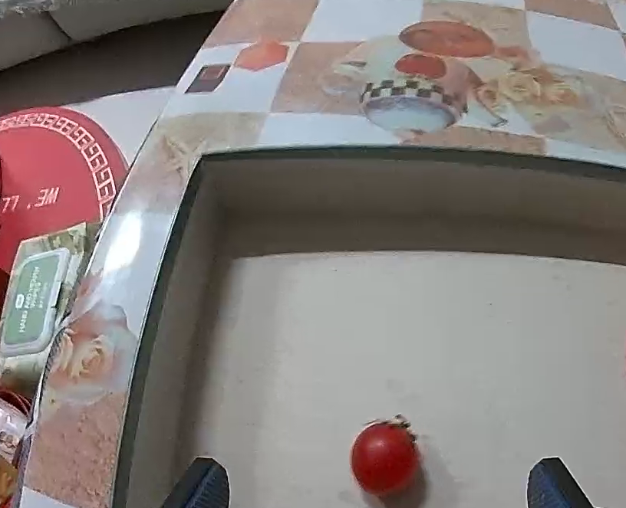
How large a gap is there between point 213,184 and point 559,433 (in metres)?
0.15

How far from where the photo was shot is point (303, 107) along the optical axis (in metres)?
0.23

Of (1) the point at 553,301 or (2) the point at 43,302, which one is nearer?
(1) the point at 553,301

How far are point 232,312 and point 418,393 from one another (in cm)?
7.3

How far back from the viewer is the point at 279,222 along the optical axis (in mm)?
189

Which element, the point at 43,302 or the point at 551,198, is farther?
the point at 43,302

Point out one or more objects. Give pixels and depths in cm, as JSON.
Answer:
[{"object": "shallow tray", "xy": [450, 159], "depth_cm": 15.7}, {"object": "stemmed red tomato", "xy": [385, 457], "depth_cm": 11.9}, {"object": "table", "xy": [588, 67], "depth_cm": 22.4}]

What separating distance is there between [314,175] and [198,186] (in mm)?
42

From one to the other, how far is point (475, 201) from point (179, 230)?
0.349 ft

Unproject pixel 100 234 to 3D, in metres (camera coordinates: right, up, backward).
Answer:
(-0.100, 0.012, -0.207)

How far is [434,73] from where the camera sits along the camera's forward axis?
0.753 ft

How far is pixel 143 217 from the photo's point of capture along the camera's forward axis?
0.21 m

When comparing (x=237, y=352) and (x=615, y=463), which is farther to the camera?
(x=237, y=352)

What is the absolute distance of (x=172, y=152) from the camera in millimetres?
225

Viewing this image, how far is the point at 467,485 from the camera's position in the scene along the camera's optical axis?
0.12m

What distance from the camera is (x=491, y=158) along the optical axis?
0.507 feet

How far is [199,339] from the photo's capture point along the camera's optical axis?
6.59 inches

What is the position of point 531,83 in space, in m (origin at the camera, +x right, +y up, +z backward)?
(0.110, 0.095, -0.219)
